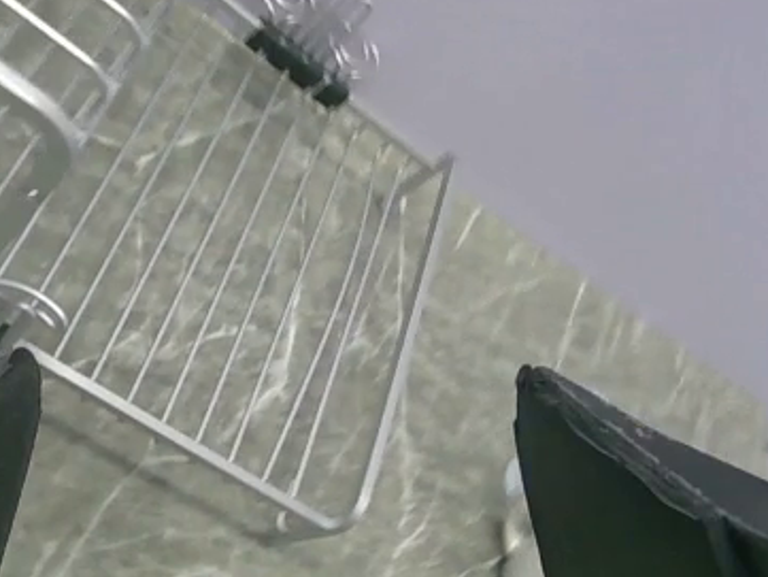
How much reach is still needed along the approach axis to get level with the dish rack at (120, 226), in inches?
11

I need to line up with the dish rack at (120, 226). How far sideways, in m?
0.12 left

